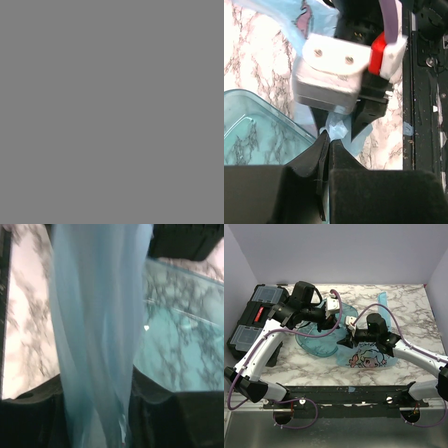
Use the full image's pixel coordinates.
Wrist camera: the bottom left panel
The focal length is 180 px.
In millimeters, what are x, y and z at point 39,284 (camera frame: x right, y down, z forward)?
(-160, -116, 404)

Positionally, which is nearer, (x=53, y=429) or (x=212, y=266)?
(x=53, y=429)

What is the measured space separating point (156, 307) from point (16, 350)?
0.299m

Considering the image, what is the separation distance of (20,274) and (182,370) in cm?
40.3

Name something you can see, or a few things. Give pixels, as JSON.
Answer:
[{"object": "bag", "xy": [97, 317]}]

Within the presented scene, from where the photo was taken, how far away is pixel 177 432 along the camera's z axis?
0.098ft

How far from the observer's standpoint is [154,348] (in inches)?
14.36

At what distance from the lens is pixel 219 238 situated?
1.287 ft

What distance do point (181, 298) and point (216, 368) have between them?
0.167 m

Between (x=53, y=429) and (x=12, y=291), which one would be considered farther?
(x=12, y=291)

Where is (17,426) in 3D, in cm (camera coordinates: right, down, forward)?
(-2.2, 2.1, 4.2)

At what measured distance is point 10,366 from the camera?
32.6cm

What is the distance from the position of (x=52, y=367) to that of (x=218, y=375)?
1.031 ft

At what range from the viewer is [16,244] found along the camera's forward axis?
1.465 ft

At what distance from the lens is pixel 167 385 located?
0.336 m

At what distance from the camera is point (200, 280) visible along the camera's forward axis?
1.470 feet

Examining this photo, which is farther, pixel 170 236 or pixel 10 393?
pixel 170 236

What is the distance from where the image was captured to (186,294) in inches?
16.78
